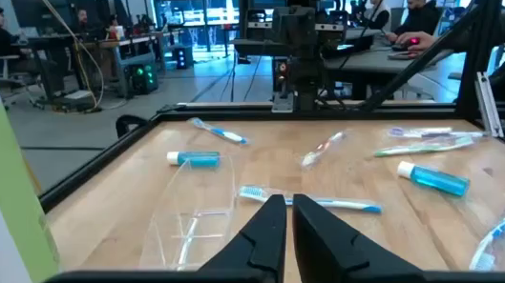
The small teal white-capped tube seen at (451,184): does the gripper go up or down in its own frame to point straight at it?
down

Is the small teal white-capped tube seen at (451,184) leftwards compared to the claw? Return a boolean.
false

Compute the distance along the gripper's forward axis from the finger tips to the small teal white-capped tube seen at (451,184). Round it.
27 centimeters

